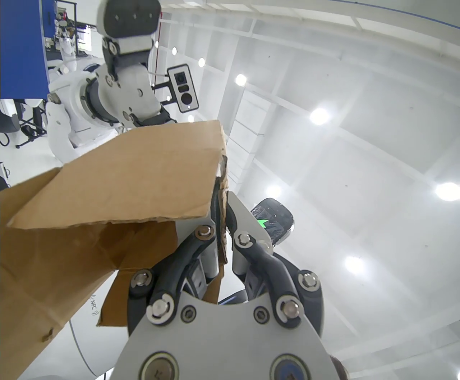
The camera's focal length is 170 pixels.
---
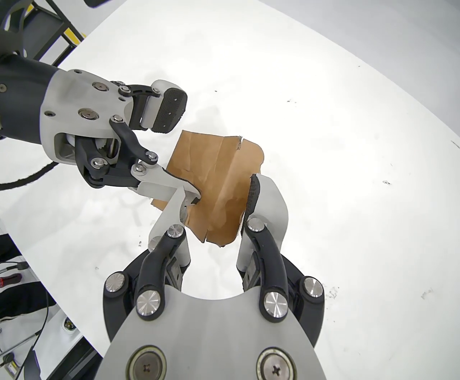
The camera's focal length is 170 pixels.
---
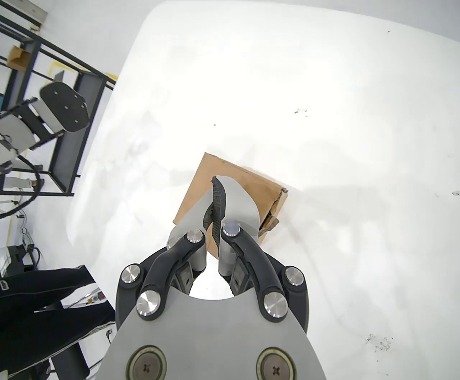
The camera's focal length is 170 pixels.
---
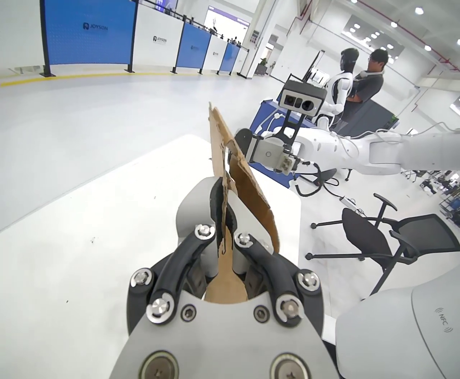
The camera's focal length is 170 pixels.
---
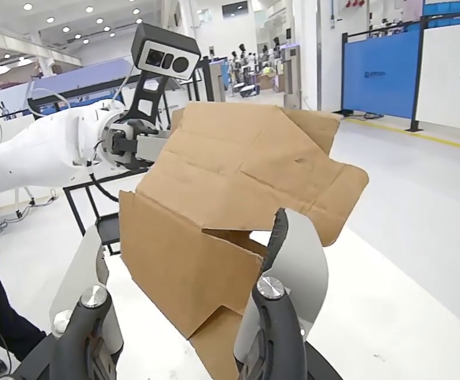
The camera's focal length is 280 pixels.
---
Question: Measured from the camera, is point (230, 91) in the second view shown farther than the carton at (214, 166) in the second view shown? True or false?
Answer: True

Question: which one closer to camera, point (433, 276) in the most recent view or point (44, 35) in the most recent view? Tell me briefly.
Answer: Point (433, 276) in the most recent view is closer.

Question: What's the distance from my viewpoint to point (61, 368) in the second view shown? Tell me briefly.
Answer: It's 0.51 metres away.

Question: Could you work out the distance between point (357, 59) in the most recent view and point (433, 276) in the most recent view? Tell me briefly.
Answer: approx 3.63 metres

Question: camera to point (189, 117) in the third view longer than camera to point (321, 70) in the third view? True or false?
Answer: True

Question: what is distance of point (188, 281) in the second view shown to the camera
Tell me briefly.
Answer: Around 0.23 metres.

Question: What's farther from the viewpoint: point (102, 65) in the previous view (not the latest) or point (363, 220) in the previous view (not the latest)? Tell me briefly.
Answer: Point (102, 65) in the previous view (not the latest), it's more distant.

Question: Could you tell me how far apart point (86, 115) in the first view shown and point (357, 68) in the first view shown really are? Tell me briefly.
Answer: Straight line: 4.83 metres.

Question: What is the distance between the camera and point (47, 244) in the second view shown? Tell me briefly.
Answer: Around 0.27 metres.

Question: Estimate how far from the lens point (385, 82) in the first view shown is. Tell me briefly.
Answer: Its depth is about 3.01 metres.

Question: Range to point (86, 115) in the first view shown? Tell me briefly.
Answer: Its depth is about 0.23 metres.

